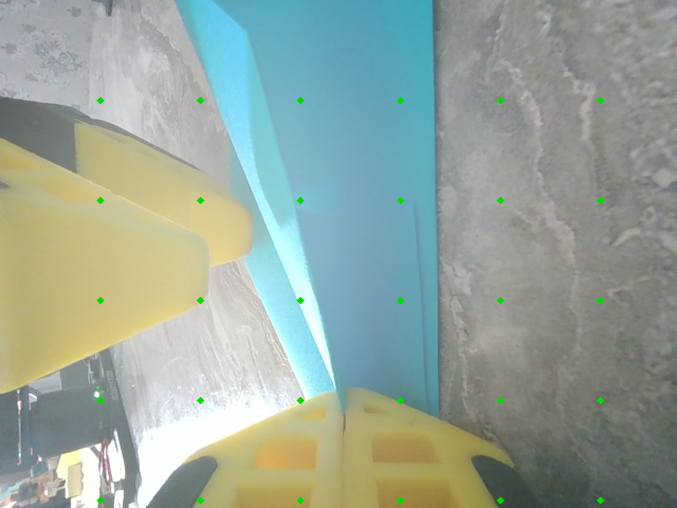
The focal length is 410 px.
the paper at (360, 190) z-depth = 3.3 inches
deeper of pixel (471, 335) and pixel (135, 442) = pixel (135, 442)
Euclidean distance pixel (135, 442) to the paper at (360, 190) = 14.8 inches
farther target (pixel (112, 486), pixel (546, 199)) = pixel (112, 486)
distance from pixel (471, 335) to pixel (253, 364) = 3.9 inches
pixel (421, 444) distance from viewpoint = 2.8 inches
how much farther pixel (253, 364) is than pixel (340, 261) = 2.6 inches
